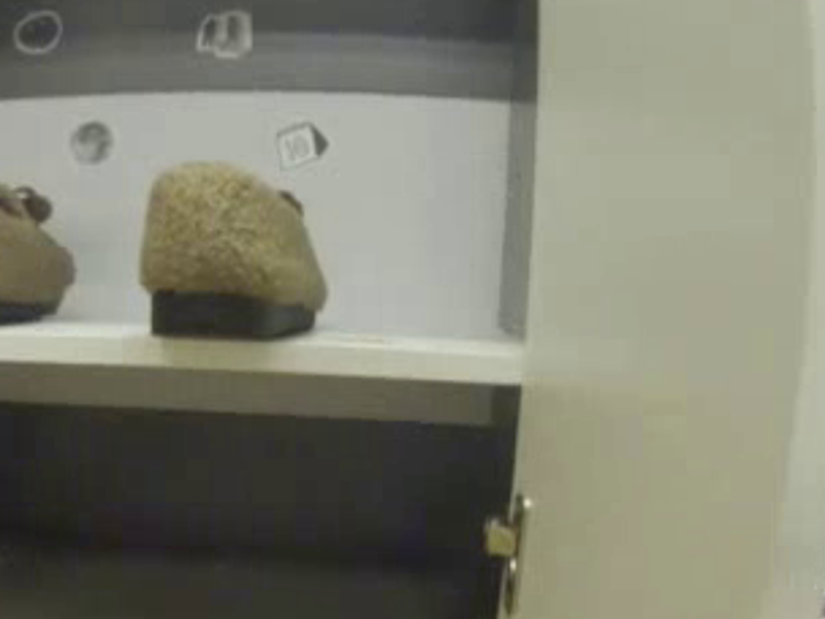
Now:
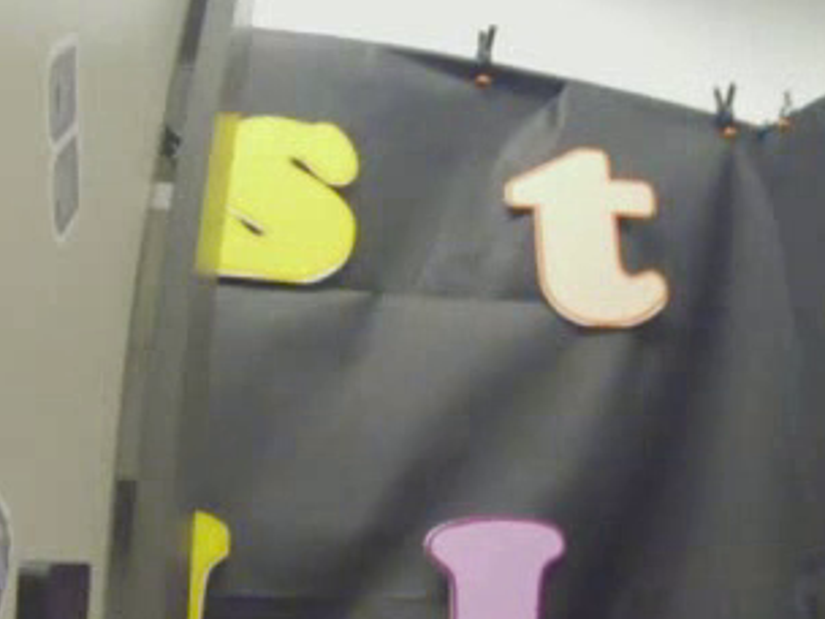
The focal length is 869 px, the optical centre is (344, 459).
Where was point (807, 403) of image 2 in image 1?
out of view
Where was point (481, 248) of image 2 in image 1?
out of view
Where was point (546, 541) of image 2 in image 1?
hidden
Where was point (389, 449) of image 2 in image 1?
hidden
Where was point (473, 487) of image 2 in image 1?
hidden
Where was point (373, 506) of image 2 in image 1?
hidden
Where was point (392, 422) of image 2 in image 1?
hidden
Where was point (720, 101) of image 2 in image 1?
out of view
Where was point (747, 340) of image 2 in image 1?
out of view
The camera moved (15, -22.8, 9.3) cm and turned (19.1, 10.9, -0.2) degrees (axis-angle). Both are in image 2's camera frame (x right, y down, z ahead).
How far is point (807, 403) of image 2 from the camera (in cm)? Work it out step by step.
Same point in image 1: out of view, so can't triangulate
Depth by eye ~ 97.4 cm
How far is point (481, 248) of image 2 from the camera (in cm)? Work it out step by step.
Same point in image 1: out of view, so can't triangulate
Depth by eye ~ 102.5 cm
